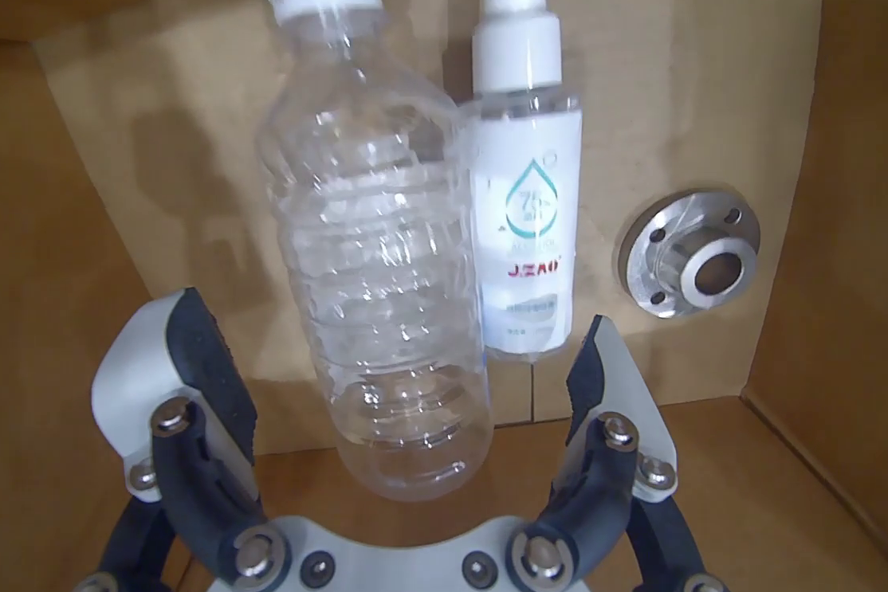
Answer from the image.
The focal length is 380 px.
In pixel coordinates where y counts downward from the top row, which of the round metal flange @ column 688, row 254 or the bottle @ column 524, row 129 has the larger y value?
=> The round metal flange
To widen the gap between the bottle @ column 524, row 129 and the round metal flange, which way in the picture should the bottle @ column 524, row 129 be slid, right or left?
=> Left
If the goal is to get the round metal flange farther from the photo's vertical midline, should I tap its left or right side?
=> Left
